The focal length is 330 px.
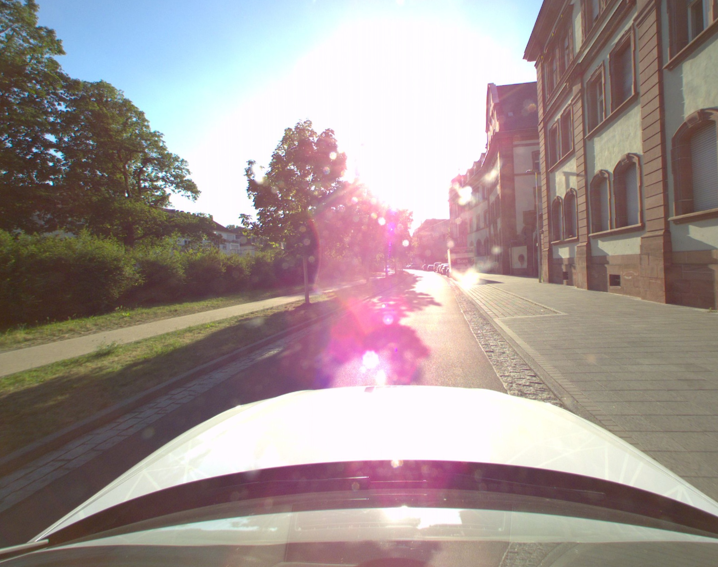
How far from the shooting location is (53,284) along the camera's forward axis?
10348 millimetres

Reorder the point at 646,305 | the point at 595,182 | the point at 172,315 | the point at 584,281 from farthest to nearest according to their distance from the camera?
the point at 584,281, the point at 595,182, the point at 172,315, the point at 646,305

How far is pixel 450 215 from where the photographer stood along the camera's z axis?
6866 centimetres

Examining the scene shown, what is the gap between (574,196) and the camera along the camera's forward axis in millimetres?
15956

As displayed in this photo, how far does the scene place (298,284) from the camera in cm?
2678

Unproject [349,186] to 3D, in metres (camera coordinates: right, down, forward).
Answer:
(-0.31, -3.42, 11.59)

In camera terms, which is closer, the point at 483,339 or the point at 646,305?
the point at 483,339

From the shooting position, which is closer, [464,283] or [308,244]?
[308,244]

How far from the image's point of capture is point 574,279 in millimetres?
15889

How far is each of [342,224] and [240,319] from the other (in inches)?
185

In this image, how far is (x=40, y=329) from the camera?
9.05 m

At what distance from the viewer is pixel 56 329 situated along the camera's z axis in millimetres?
9199

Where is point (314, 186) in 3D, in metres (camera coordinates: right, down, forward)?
(-1.45, -3.23, 11.00)

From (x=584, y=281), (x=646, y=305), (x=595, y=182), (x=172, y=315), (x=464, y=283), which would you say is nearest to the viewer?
(x=646, y=305)

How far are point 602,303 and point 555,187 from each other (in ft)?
36.2

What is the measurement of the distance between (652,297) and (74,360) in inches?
560

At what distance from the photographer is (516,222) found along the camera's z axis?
3387 cm

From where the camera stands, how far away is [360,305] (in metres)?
13.6

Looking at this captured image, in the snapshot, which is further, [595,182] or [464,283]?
[464,283]

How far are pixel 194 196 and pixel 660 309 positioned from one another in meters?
46.6

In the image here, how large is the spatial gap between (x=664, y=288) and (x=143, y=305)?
58.0ft

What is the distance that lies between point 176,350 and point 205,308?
721 cm

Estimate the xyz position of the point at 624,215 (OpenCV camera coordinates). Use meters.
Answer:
(9.88, -2.49, 11.26)
